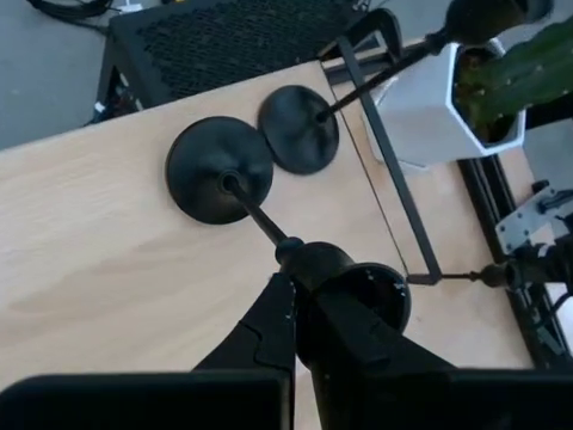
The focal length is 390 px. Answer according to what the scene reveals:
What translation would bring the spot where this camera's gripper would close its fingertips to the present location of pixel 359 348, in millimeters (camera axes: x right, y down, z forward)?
(11, 2, -45)

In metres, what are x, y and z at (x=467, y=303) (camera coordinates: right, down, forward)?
(0.273, 0.136, 0.607)

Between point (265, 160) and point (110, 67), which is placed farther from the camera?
point (110, 67)

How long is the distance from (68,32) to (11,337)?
50.40 inches

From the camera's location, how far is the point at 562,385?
0.037 meters

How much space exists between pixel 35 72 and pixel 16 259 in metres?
1.179

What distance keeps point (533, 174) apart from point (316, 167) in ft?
1.997

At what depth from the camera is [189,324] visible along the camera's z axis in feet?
0.788

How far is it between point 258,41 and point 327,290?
2.658 ft

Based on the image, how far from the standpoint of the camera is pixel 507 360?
639mm

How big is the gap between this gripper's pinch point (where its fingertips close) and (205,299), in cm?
15.2

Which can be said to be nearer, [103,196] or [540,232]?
[103,196]

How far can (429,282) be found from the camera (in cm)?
31.7

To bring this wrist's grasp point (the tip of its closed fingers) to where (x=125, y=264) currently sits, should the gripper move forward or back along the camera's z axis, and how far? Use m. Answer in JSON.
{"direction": "forward", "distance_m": 0.115}

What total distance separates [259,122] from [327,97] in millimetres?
72

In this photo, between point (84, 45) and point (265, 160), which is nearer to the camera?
point (265, 160)

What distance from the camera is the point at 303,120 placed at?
0.944 ft

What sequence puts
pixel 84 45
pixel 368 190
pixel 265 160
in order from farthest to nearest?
pixel 84 45 → pixel 368 190 → pixel 265 160

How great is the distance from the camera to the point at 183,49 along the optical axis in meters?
0.715

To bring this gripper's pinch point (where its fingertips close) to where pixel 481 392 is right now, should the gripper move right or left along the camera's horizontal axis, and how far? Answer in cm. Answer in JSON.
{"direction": "right", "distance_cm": 1.7}

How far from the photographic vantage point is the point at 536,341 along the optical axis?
0.656 m

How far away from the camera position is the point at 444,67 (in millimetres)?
426

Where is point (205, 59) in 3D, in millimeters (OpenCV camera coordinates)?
(-157, -300, 736)

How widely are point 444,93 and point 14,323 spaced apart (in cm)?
42.5

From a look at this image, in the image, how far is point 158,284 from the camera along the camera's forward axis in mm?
233

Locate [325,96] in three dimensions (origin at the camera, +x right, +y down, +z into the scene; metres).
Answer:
(0.031, -0.097, 0.321)

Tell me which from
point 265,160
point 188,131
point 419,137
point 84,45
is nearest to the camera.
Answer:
point 188,131
